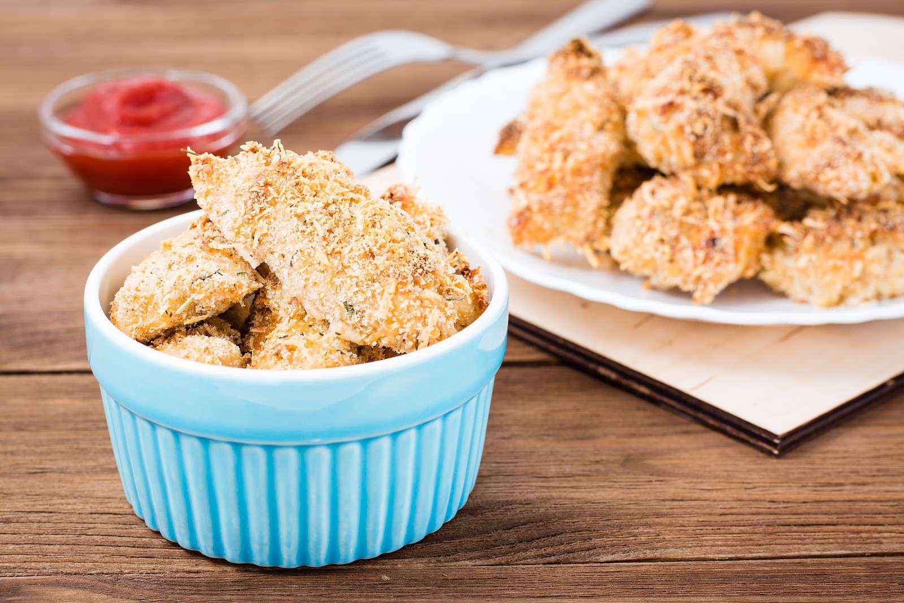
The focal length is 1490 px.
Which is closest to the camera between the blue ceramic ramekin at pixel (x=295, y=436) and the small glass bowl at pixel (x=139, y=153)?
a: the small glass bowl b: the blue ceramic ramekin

b: the blue ceramic ramekin

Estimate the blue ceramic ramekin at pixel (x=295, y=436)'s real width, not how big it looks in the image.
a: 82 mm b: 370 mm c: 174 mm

a: 82 mm

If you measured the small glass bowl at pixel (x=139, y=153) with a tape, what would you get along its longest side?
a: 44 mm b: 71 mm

b: 71 mm

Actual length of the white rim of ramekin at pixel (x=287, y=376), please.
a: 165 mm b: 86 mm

b: 86 mm

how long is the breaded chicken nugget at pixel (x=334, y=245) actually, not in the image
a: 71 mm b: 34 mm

a: 71 mm

